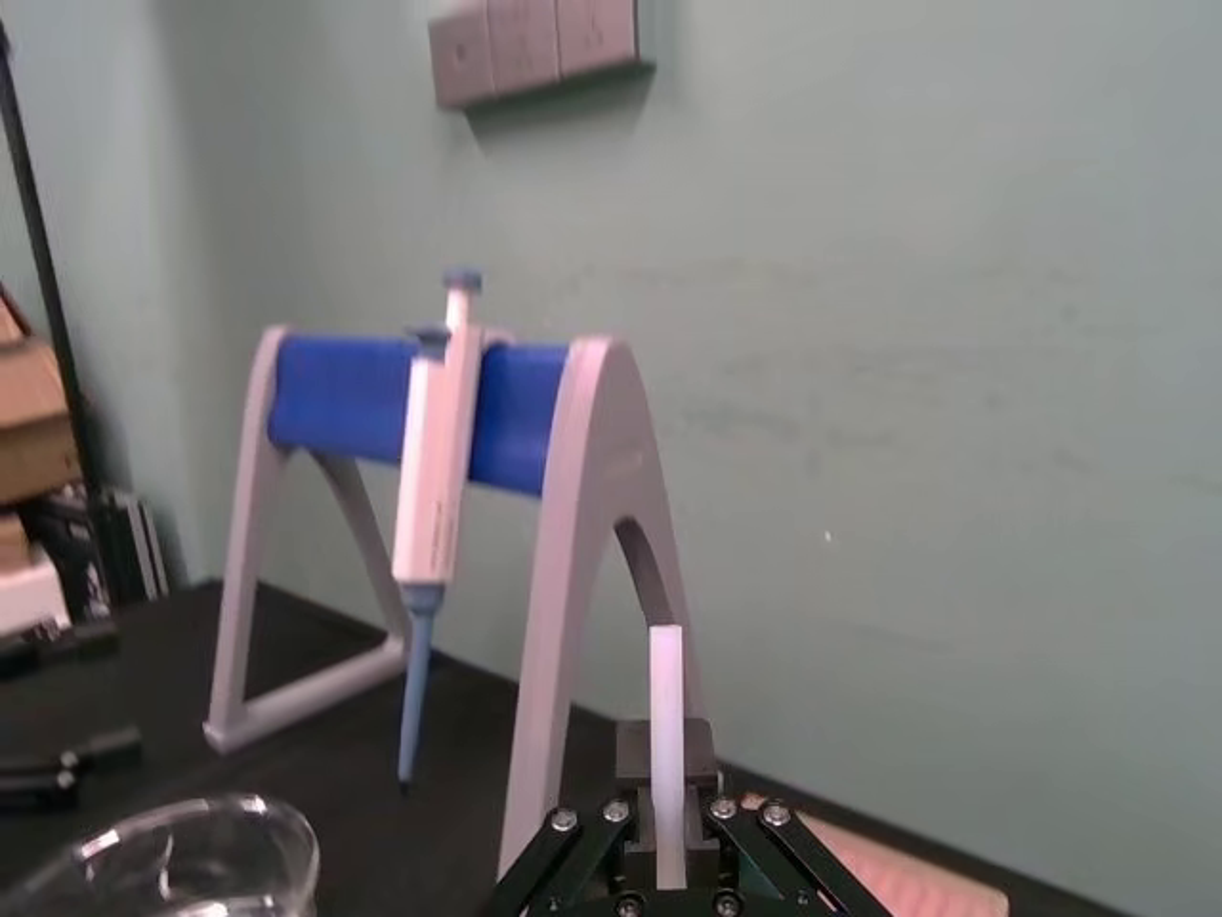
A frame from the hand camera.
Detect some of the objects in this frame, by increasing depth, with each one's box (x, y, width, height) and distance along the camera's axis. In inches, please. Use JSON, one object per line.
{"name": "clear glass beaker", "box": [0, 795, 319, 122], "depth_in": 10.6}
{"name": "black clamp", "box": [0, 621, 143, 187], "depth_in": 12.3}
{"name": "wall switch box", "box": [487, 0, 72, 96], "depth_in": 28.2}
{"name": "wall switch box", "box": [430, 4, 66, 105], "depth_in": 30.0}
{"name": "cardboard box", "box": [0, 516, 31, 57], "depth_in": 56.1}
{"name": "cardboard box", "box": [0, 285, 27, 61], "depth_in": 57.9}
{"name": "cardboard box", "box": [0, 338, 80, 166], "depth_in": 59.4}

